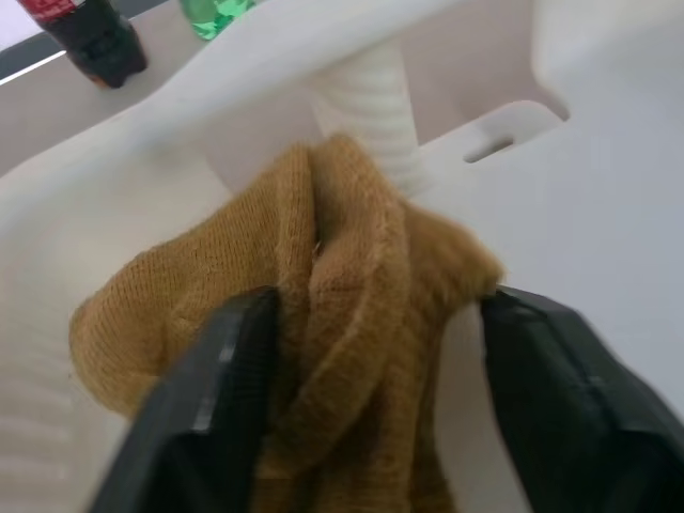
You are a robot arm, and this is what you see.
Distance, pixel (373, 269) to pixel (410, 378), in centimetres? Around 2.2 centimetres.
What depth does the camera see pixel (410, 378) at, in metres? 0.079 metres or so.
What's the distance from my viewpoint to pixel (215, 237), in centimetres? I'd say 10.8 centimetres.
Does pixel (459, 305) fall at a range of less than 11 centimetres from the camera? Yes
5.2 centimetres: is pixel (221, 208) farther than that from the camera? Yes
